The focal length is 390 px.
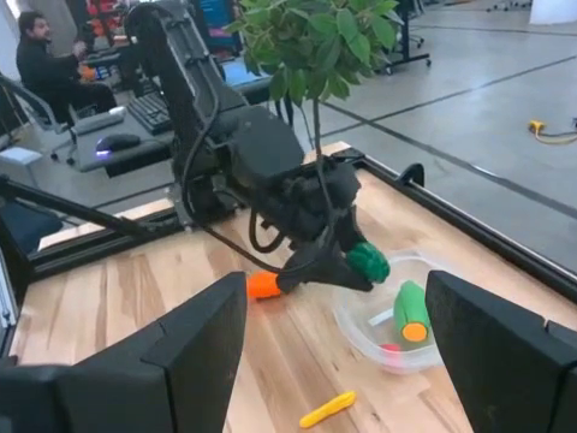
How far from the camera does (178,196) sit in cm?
88.8

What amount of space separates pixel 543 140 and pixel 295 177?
9.846ft

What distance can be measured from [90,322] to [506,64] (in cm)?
510.2

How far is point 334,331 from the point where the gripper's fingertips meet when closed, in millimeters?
435

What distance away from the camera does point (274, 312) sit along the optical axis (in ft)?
1.87

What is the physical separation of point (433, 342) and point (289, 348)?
181 mm

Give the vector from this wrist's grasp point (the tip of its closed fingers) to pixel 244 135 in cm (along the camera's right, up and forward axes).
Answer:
(-5.5, 9.6, 26.3)

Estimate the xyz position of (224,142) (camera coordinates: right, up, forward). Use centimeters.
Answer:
(-6.9, 8.0, 42.6)

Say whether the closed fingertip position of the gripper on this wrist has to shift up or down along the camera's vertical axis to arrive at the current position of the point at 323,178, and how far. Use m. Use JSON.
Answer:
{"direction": "up", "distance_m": 0.061}

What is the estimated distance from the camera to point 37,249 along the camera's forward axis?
0.83 m

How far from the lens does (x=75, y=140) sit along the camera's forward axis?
1.31 meters

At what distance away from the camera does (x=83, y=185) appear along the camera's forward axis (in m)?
3.19

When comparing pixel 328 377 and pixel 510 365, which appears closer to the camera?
pixel 510 365

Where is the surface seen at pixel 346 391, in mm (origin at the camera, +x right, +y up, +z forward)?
(66, -199, 440)

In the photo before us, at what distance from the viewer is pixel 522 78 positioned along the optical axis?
3.91 meters

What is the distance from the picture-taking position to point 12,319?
65.0 cm

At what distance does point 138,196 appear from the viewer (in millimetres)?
2844

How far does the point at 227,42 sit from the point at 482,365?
3.767 ft

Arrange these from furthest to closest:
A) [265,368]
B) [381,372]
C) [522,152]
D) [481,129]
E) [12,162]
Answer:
[481,129] > [522,152] > [12,162] > [265,368] > [381,372]

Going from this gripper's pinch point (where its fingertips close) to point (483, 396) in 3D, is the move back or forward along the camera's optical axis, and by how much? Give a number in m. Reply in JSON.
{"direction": "back", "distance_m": 0.031}

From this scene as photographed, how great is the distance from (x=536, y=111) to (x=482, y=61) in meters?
1.77

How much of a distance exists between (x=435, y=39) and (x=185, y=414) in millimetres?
6673

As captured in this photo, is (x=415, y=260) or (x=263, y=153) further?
(x=415, y=260)

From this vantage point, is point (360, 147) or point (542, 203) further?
point (360, 147)

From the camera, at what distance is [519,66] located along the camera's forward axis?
13.891ft

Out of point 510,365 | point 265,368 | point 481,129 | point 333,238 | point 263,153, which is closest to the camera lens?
point 510,365

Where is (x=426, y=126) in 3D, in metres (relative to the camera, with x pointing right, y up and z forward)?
(1.179, 0.766, 3.307)
